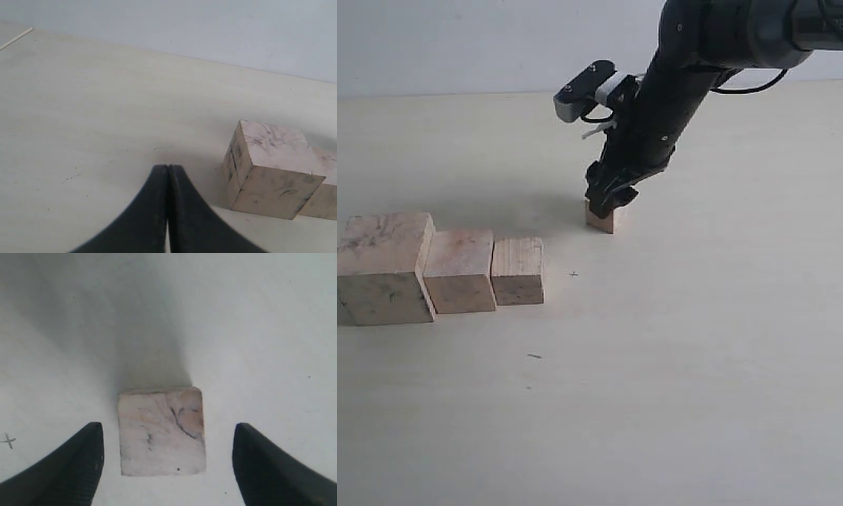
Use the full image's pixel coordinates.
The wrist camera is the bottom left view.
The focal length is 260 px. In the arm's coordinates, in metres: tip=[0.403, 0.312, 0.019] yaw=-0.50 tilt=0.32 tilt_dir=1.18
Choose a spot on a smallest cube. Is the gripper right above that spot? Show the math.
Smallest cube: pixel (161, 431)
Spot straight below the gripper: (166, 438)
Offset right in the image ≈ -0.001 m
Offset up in the image ≈ 0.003 m
Image right, in the arm's axes = (cos(yaw), sin(yaw)) = (cos(-0.50), sin(-0.50)) = (0.878, -0.479)
Image up, in the arm's axes = (-sin(yaw), cos(yaw)) = (0.479, 0.878)
Move = offset right × image right + offset up × image up = -0.001 × (0.878, -0.479) + 0.003 × (0.479, 0.878) = (0.001, 0.003) m
New position = tip + move = (0.403, 0.312) + (0.001, 0.003) = (0.404, 0.315) m
Distance to move = √(0.001² + 0.003²) = 0.003 m
Lined up (within 0.02 m)? 0.003 < 0.02, so yes
